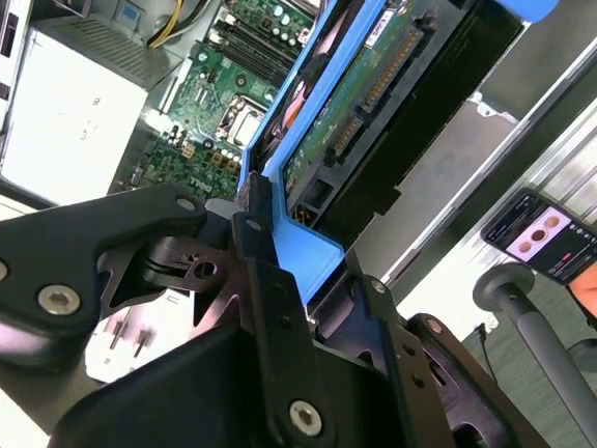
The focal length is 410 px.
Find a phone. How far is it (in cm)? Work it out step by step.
Pixel: (533, 230)
Endpoints: (526, 265), (561, 208)
Apparent size = √((561 - 526)² + (265 - 208)²) = 67 px
True size ≈ 8.1 cm
Distance = focal length · true size / apparent size = 410 · 8.1 / 67 = 49.6 cm
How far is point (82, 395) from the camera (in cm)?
6.6
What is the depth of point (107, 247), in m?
0.083
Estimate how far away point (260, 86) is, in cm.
40.8
